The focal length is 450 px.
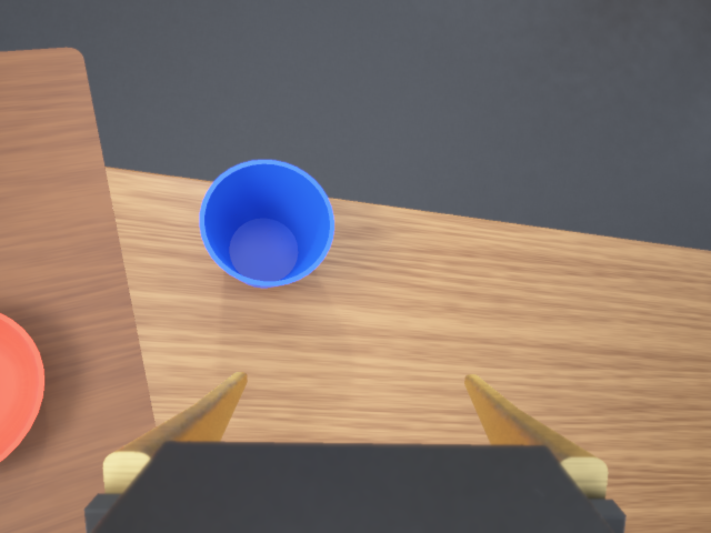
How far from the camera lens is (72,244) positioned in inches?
12.67

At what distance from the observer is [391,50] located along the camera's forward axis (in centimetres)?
140.7

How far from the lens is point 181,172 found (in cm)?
116.2

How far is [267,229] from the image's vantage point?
35.5 cm

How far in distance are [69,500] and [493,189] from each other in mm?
1314

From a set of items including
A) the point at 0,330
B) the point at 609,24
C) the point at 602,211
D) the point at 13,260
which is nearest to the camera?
the point at 0,330

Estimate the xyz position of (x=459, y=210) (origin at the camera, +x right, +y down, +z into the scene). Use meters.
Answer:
(0.312, -0.168, 1.335)

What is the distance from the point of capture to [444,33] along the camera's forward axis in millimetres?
1473

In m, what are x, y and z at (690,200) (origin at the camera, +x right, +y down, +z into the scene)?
(1.179, -0.233, 1.567)

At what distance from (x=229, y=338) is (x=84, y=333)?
0.097 metres

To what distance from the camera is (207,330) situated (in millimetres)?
331

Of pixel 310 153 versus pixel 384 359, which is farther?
pixel 310 153

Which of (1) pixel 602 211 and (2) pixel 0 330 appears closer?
(2) pixel 0 330

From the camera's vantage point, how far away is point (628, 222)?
1478 mm

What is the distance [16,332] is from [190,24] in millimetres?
1245

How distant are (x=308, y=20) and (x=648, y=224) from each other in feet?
4.234

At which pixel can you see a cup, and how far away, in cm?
(267,223), 35.6 cm

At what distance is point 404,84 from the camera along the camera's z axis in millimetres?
1390
